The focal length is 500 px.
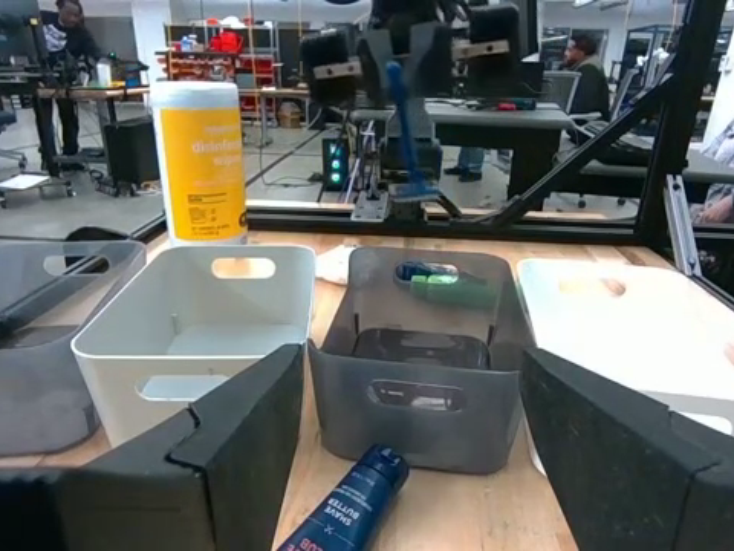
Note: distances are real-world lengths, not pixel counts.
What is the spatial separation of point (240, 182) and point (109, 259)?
0.210 meters

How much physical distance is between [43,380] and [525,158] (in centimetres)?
95.1

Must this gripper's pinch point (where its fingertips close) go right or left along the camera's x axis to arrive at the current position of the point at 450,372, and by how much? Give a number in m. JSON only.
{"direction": "right", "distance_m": 0.039}

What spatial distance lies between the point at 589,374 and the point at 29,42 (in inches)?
158.36

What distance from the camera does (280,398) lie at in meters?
0.087

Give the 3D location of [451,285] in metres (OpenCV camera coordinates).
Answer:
(0.079, 0.009, 0.459)

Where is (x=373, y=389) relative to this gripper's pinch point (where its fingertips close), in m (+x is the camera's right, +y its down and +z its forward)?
(-0.006, 0.050, 0.196)

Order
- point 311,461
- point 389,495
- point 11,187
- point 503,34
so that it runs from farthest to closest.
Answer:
point 11,187 → point 503,34 → point 311,461 → point 389,495

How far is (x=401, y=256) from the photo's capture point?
458mm

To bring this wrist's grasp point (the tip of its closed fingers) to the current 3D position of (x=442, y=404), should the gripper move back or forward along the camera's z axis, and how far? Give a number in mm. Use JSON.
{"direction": "forward", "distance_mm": 197}

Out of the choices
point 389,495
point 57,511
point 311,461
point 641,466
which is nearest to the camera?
point 57,511

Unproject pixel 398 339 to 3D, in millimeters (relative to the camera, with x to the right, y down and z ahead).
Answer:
(30, 60, 467)

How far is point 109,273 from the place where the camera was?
49.0cm

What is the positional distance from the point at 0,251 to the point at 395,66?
0.380 meters

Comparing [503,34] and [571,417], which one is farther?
[503,34]

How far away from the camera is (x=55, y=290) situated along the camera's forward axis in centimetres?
47.0

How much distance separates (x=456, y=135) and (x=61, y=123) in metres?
3.603

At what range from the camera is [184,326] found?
1.556ft

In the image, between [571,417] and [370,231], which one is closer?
[571,417]

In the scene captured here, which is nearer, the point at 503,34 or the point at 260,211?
the point at 503,34

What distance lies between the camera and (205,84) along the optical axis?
581mm

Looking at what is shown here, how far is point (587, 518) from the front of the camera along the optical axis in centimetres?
8.0

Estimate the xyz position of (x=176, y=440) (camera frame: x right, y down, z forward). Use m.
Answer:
(-0.025, 0.022, 0.065)

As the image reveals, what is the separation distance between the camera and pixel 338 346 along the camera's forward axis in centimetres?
42.4

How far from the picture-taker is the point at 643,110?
0.668 meters

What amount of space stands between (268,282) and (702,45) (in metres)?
0.609

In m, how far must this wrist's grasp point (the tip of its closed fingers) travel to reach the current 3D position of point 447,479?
0.242
